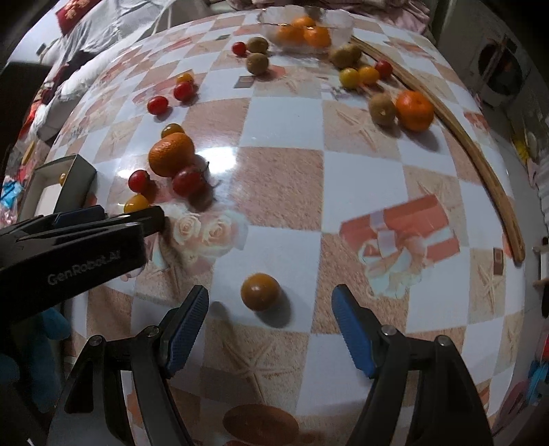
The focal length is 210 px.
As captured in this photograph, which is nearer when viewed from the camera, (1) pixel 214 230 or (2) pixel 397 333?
(2) pixel 397 333

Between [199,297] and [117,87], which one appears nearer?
[199,297]

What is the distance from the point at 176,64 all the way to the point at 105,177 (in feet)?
0.659

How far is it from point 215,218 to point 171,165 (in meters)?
0.051

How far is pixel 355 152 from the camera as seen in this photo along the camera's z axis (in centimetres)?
14.4

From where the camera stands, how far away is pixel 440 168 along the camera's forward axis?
0.437 feet

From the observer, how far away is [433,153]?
5.40 inches

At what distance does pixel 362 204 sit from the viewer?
13.3 cm

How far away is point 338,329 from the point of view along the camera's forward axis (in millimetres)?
115

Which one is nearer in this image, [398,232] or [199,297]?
[199,297]

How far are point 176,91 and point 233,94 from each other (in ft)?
0.206

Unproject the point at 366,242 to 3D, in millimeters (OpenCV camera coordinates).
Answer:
(63, 5, 126)

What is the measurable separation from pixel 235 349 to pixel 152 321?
65 millimetres

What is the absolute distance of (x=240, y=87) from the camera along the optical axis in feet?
0.580

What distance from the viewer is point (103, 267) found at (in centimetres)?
7.0

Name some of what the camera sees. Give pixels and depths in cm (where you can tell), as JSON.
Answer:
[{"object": "wooden stick", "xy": [477, 153]}, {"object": "orange-brown tomato", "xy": [260, 291], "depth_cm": 10.9}]

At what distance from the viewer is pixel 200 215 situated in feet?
0.471

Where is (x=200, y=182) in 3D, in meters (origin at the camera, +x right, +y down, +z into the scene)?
(-0.047, -0.035, 0.137)
